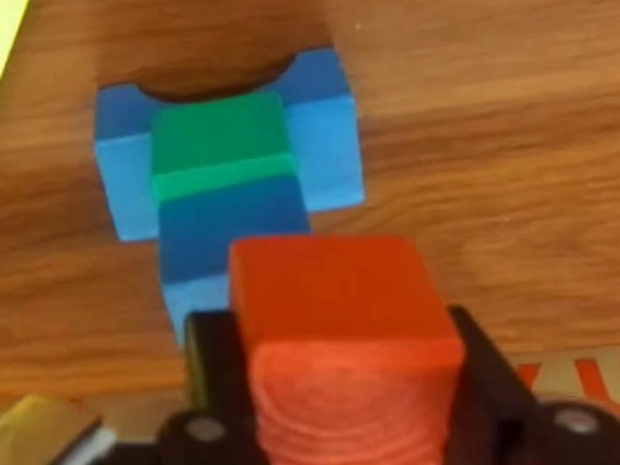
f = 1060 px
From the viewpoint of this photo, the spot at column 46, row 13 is 25.4 centimetres away.
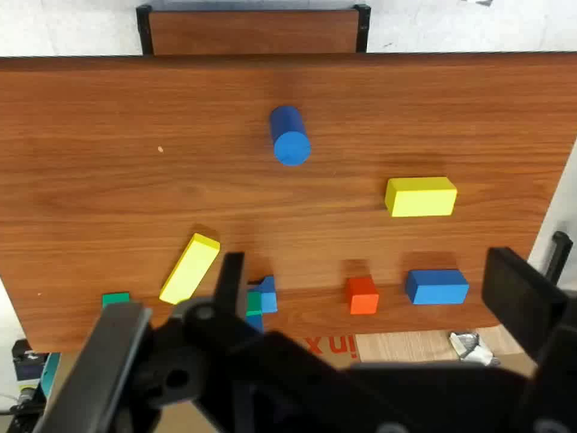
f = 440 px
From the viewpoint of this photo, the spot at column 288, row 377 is 8.4 centimetres away.
